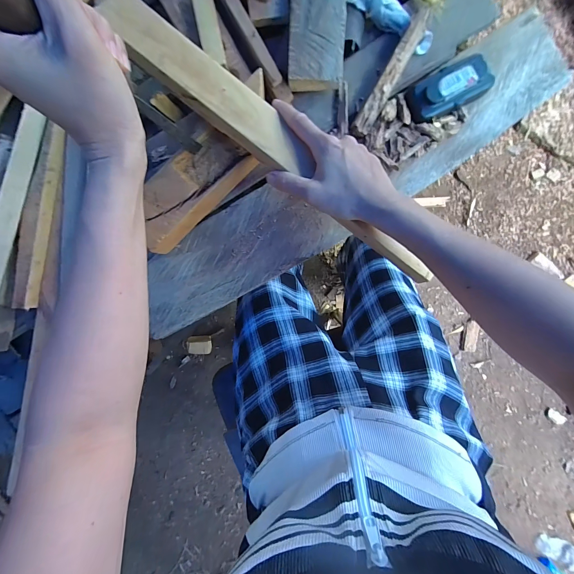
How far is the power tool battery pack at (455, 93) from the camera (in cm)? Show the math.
Edges: (409, 110), (488, 68)
True span ≈ 11.4 cm
Apparent span = √((488 − 409)² + (110 − 68)²) = 89 px
Focal length ≈ 290 px
Depth = focal length × true span / apparent span = 290 × 11.4 / 89 = 37.1 cm
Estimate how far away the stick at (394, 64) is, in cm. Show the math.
Edges: (429, 3), (358, 136)
True span ≈ 18.8 cm
Apparent span = √((429 − 358)² + (136 − 3)²) = 151 px
Depth = focal length × true span / apparent span = 290 × 18.8 / 151 = 36.1 cm
